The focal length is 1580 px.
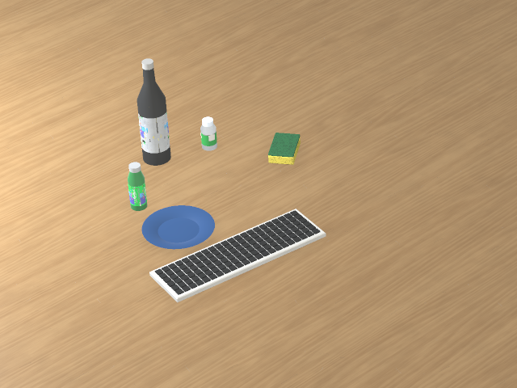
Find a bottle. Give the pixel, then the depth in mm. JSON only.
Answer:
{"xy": [136, 187], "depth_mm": 4035}

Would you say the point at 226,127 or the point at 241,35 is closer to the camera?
the point at 226,127

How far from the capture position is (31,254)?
3.948m

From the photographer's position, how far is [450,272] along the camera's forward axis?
12.506 ft

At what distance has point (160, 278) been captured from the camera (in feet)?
12.540

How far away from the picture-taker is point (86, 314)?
12.293 feet

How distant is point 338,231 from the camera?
396.7 centimetres

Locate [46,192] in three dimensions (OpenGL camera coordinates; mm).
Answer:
(-558, 3, -4163)

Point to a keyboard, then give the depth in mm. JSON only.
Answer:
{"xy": [237, 255], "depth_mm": 3879}

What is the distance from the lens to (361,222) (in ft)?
13.100

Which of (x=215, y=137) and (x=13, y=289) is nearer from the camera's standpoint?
(x=13, y=289)

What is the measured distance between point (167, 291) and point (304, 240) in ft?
1.233

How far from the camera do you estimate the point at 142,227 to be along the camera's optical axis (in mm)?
3993

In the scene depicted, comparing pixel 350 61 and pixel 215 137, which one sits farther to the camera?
pixel 350 61

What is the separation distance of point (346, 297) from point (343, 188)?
44.5 cm

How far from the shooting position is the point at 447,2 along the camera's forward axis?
490.2cm

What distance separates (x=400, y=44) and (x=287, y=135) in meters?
0.622

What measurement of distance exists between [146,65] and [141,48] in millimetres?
676

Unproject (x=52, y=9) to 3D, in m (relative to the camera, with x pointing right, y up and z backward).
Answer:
(-0.648, 0.581, -4.983)
